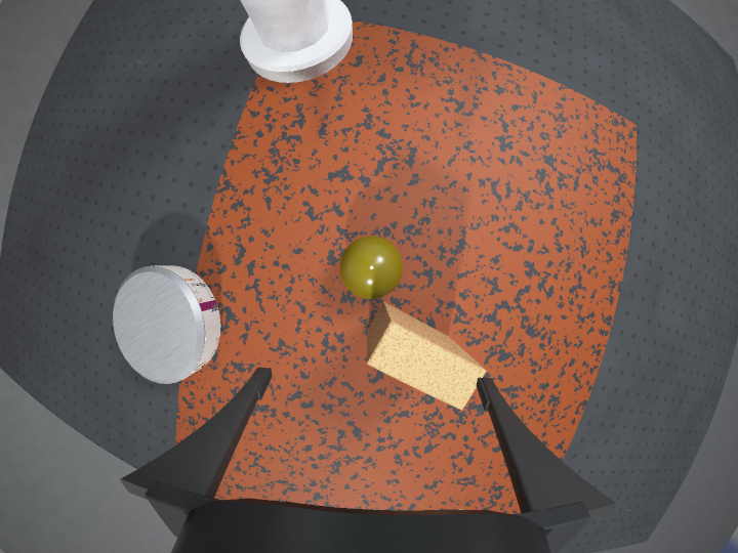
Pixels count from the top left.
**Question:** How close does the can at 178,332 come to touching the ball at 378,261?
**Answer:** ~9.5 cm.

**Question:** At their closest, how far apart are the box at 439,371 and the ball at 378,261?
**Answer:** ~0.5 cm.

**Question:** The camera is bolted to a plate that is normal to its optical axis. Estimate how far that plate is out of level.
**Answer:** ~2 deg.

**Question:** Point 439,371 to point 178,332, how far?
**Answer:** ~16.7 cm.

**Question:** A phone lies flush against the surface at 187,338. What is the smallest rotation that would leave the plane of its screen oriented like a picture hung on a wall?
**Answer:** ~90 deg.

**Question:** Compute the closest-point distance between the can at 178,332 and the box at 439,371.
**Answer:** ~10.7 cm.

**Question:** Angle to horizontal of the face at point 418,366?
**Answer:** ~0 deg.

